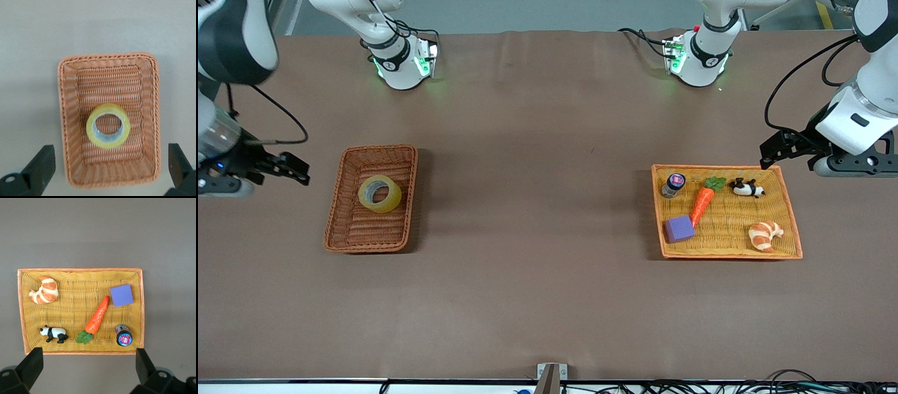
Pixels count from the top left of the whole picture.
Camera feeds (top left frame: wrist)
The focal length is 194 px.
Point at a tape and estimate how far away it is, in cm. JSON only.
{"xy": [107, 143], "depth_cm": 50.2}
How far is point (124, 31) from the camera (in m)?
0.522
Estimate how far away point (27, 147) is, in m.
0.536
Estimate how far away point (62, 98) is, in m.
0.472
